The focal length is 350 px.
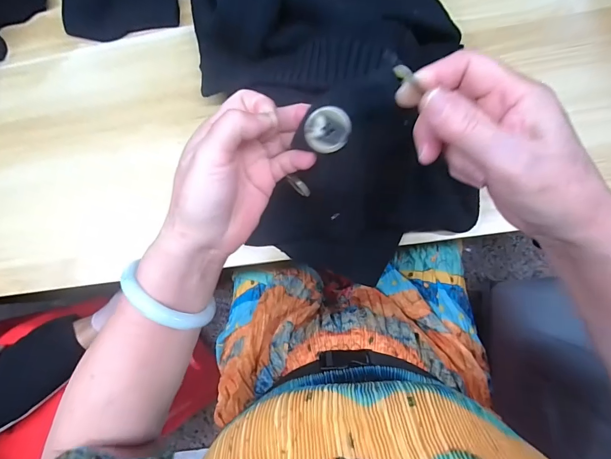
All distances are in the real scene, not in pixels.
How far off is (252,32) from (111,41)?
252 millimetres

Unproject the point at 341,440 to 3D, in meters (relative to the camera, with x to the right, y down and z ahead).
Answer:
(0.022, 0.126, 0.211)

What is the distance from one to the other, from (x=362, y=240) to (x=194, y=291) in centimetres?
18.1

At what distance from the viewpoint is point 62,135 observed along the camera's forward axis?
0.473 m

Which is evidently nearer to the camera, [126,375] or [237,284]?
[126,375]

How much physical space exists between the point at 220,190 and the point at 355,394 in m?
0.163

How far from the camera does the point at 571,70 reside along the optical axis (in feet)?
1.267

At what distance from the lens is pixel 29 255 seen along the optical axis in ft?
1.484

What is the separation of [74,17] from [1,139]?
0.624 ft

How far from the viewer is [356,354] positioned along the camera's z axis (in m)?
0.382

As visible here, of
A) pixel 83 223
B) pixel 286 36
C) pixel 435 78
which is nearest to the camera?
pixel 435 78

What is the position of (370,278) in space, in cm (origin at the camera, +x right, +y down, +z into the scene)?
(7.2, 5.3, 38.5)

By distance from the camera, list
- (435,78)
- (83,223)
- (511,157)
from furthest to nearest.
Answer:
(83,223)
(435,78)
(511,157)

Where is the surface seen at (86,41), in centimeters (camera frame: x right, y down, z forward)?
(-29.4, -25.3, 47.4)

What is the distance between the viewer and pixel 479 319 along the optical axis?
37.03 inches

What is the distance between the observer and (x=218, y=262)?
0.803 ft

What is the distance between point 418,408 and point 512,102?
0.187 meters

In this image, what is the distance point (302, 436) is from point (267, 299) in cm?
30.5

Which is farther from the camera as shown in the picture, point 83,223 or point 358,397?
point 83,223

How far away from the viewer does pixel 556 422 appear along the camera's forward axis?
496 mm

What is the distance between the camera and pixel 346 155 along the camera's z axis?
330 millimetres

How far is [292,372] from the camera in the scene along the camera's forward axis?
1.294 feet

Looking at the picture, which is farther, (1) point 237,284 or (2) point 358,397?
(1) point 237,284
